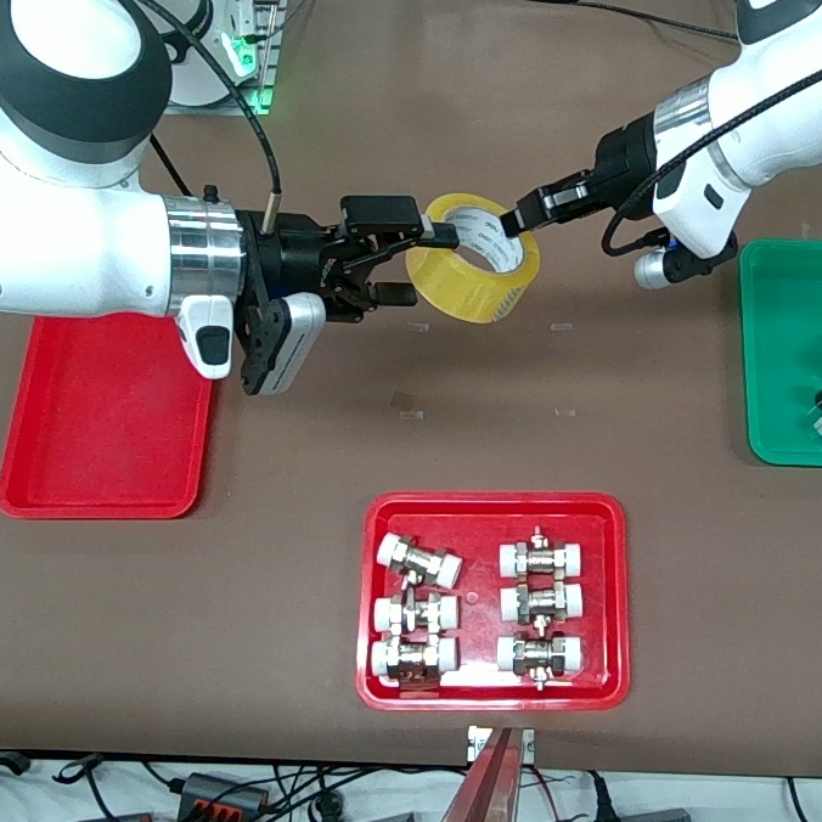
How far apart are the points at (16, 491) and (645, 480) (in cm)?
84.2
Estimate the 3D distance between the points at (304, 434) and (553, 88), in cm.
67.1
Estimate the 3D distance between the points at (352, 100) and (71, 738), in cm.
98.1
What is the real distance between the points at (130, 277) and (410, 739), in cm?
68.1
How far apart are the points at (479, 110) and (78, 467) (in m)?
0.79
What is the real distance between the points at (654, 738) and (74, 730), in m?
0.71
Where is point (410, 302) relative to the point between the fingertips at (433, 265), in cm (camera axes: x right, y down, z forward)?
-2.4, 2.9, 2.6
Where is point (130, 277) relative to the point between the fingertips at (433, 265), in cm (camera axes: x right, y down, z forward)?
-18.4, 3.3, -16.6
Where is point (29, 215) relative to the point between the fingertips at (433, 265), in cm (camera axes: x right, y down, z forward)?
-22.8, -0.1, -20.2
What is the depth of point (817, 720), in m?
0.98
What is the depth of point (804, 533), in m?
1.05
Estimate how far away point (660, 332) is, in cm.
114.6
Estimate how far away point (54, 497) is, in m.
1.06
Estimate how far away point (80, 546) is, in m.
1.04
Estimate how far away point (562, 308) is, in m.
1.16
